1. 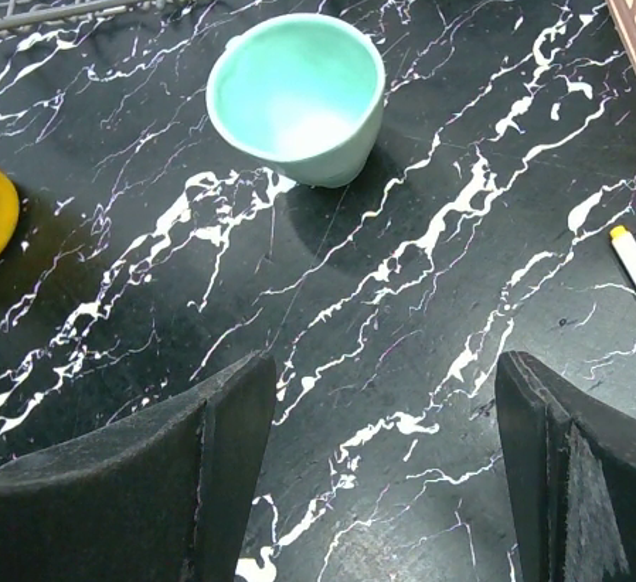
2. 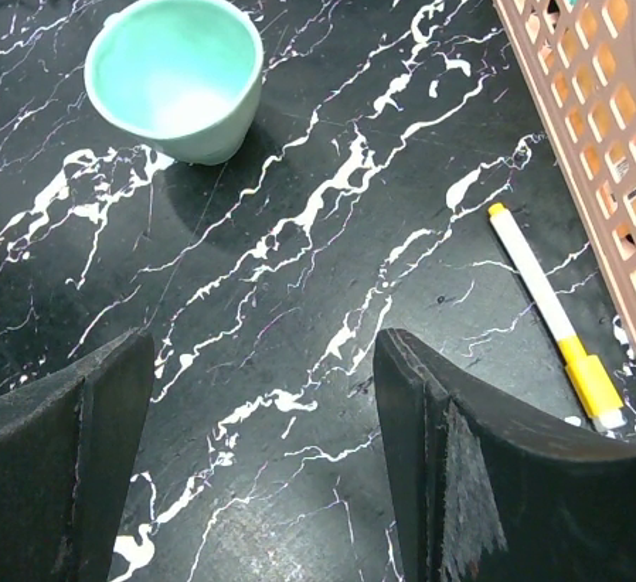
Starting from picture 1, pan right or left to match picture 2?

right

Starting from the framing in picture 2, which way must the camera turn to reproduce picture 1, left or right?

left

